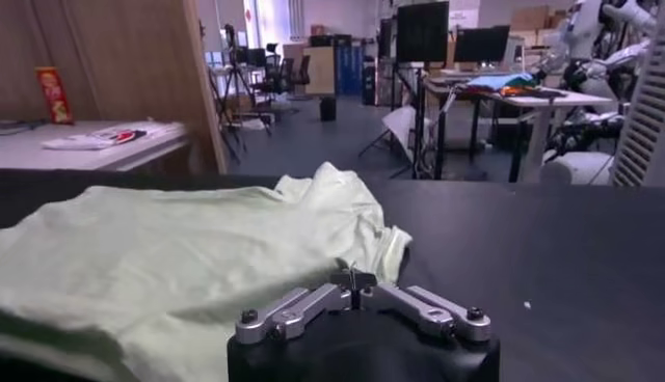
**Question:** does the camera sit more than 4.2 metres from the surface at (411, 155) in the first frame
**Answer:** no

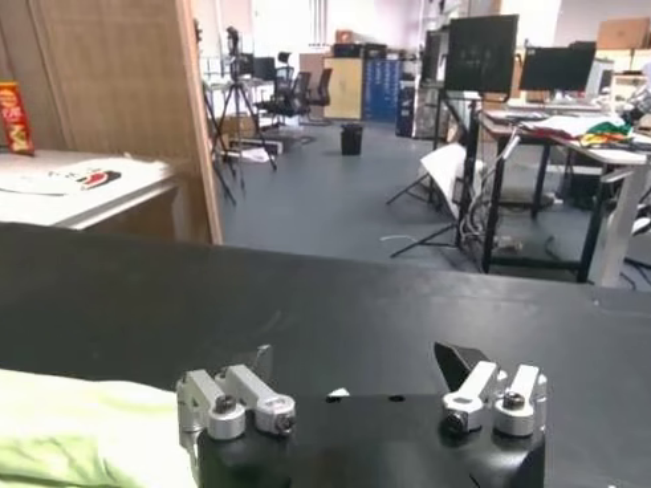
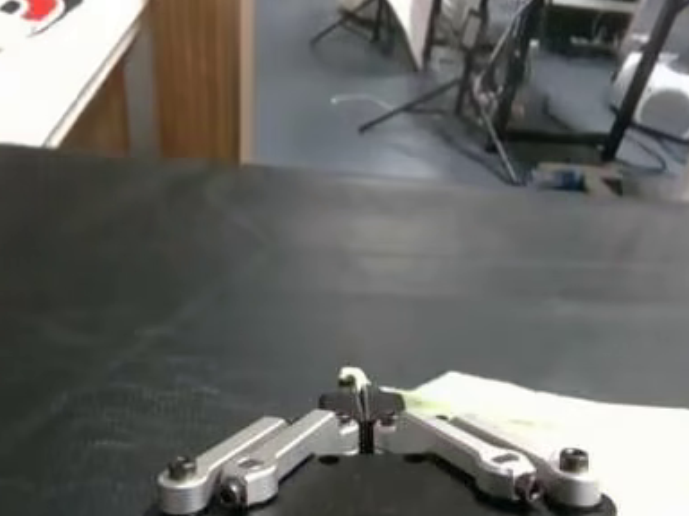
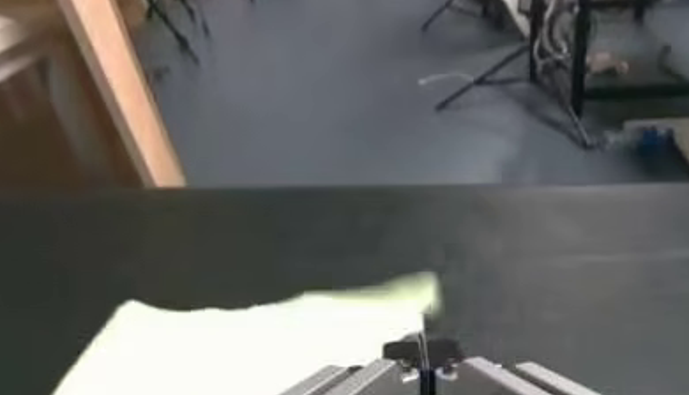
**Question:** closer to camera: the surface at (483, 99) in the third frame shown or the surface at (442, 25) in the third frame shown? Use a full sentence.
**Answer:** Of the surface at (483, 99) in the third frame shown and the surface at (442, 25) in the third frame shown, the camera is closer to the surface at (483, 99) in the third frame shown.

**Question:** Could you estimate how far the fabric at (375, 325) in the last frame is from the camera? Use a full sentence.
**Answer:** The fabric at (375, 325) in the last frame has a depth from the camera of 0.28 metres.

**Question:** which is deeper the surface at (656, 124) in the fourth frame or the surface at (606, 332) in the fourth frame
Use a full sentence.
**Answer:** Of the surface at (656, 124) in the fourth frame and the surface at (606, 332) in the fourth frame, the more distant from the viewpoint is the surface at (656, 124) in the fourth frame.

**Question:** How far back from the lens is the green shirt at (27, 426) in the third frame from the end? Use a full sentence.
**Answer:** The z-distance from the camera to the green shirt at (27, 426) in the third frame from the end is 0.33 metres.

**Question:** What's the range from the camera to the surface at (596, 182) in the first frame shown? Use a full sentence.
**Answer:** The camera is separated from the surface at (596, 182) in the first frame shown by 2.34 metres.

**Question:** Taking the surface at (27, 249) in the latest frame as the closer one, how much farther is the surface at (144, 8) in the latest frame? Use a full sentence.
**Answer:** The distance from the camera to the surface at (144, 8) in the latest frame exceeds that to the surface at (27, 249) in the latest frame by 3.43 metres.

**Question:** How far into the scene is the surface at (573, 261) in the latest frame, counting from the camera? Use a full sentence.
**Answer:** The distance from the camera to the surface at (573, 261) in the latest frame comes out to 0.30 metres.

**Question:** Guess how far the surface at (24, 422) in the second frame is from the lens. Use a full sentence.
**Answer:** The estimated depth of the surface at (24, 422) in the second frame from the camera is 0.33 metres.

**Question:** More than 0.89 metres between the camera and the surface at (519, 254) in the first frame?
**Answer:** no

